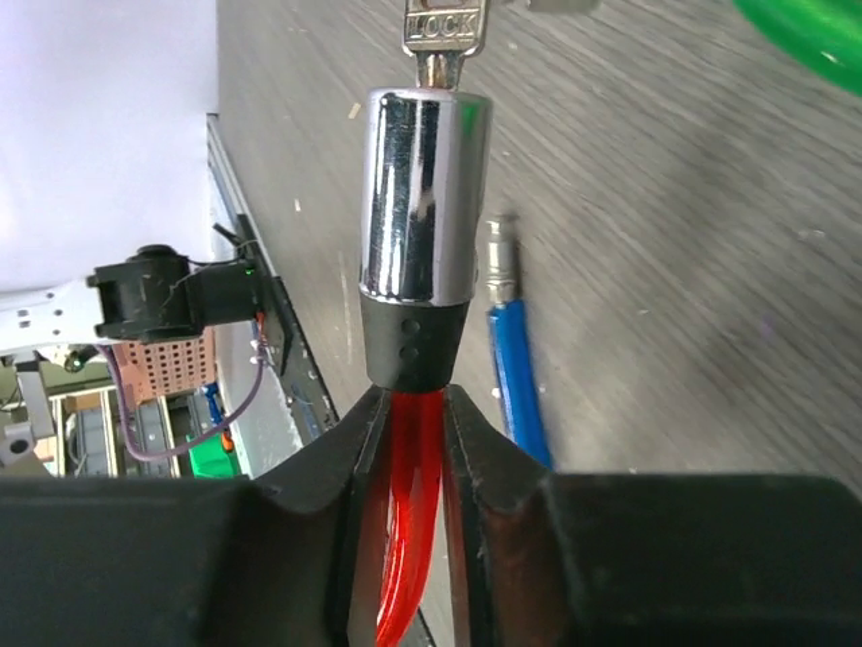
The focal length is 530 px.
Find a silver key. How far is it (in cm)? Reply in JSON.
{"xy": [445, 30], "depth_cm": 9.8}
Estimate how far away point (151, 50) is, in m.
0.642
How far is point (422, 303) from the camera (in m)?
0.106
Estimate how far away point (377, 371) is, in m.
0.116
